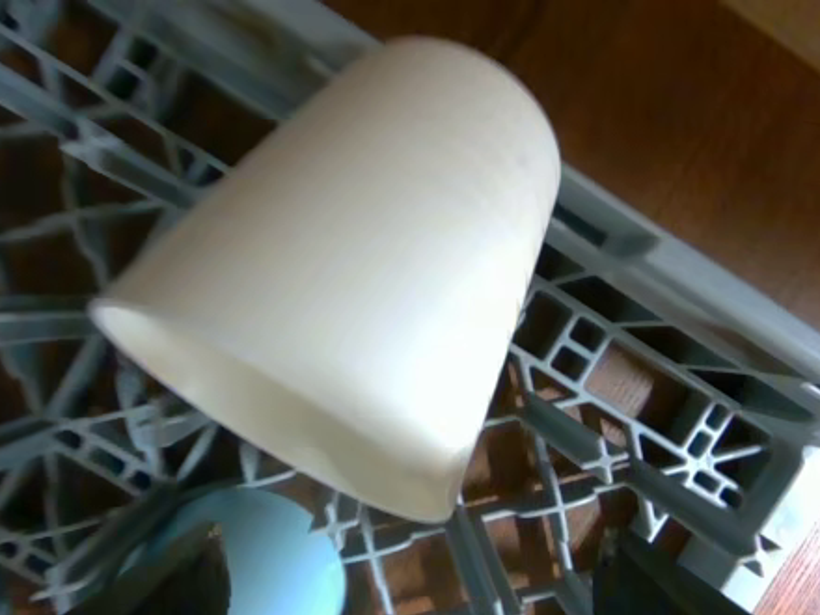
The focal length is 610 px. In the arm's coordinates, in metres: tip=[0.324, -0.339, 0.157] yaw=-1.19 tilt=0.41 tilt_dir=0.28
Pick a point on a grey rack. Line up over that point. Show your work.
Grey rack: at (751, 355)
Going straight down, the gripper lands at: (394, 411)
Offset right in the picture ≈ 0.105 m
Offset up in the picture ≈ 0.027 m
Picture right, in the arm's axes = (cos(yaw), sin(yaw)) = (cos(-1.19), sin(-1.19)) = (0.372, -0.928)
Picture up, in the arm's axes = (-sin(yaw), cos(yaw)) = (0.928, 0.372)
Move = offset right · picture right + offset up · picture up = 0.105 · (0.372, -0.928) + 0.027 · (0.928, 0.372) = (0.064, -0.087) m
Goal = tip + move = (0.324, -0.339) + (0.064, -0.087) = (0.388, -0.426) m
Length of the move = √(0.064² + (-0.087)²) = 0.108 m
Lined up before moving (within 0.02 m)? 0.108 ≥ 0.02, so no
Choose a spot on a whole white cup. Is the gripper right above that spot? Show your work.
Whole white cup: at (351, 261)
Going straight down, the gripper lands at: (394, 411)
Offset right in the picture ≈ -0.010 m
Offset up in the picture ≈ 0.046 m
Picture right, in the arm's axes = (cos(yaw), sin(yaw)) = (cos(-1.19), sin(-1.19)) = (0.372, -0.928)
Picture up, in the arm's axes = (-sin(yaw), cos(yaw)) = (0.928, 0.372)
Move = offset right · picture right + offset up · picture up = -0.010 · (0.372, -0.928) + 0.046 · (0.928, 0.372) = (0.039, 0.026) m
Goal = tip + move = (0.324, -0.339) + (0.039, 0.026) = (0.363, -0.313) m
Length of the move = √(0.039² + 0.026²) = 0.047 m
Lined up (within 0.02 m)? 0.047 ≥ 0.02, so no
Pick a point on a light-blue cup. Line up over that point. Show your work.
Light-blue cup: at (267, 587)
Going straight down, the gripper lands at: (394, 411)
Offset right in the picture ≈ -0.040 m
Offset up in the picture ≈ -0.046 m
Picture right, in the arm's axes = (cos(yaw), sin(yaw)) = (cos(-1.19), sin(-1.19)) = (0.372, -0.928)
Picture up, in the arm's axes = (-sin(yaw), cos(yaw)) = (0.928, 0.372)
Move = offset right · picture right + offset up · picture up = -0.040 · (0.372, -0.928) + (-0.046) · (0.928, 0.372) = (-0.058, 0.020) m
Goal = tip + move = (0.324, -0.339) + (-0.058, 0.020) = (0.266, -0.319) m
Length of the move = √((-0.058)² + 0.020²) = 0.061 m
Lined up before moving (within 0.02 m)? 0.061 ≥ 0.02, so no
